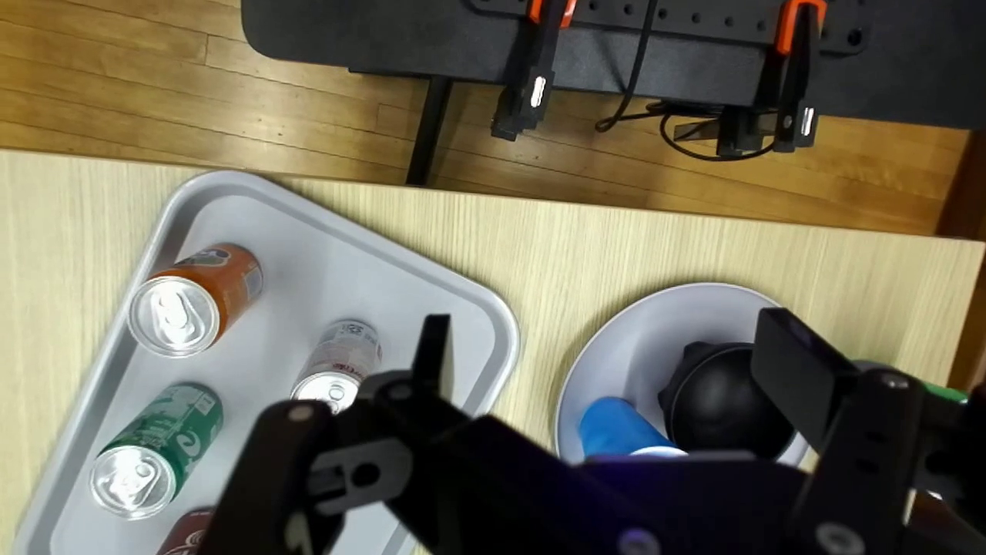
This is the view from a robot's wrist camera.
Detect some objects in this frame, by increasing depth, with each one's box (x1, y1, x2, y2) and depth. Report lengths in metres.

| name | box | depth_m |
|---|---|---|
| orange soda can | [128, 243, 263, 358] | 0.354 |
| green soda can | [89, 383, 223, 520] | 0.372 |
| silver soda can | [291, 320, 382, 414] | 0.410 |
| gray tray | [13, 171, 520, 555] | 0.462 |
| blue cup | [579, 397, 676, 458] | 0.480 |
| gray round plate | [555, 283, 807, 465] | 0.520 |
| black bowl | [659, 342, 794, 459] | 0.529 |

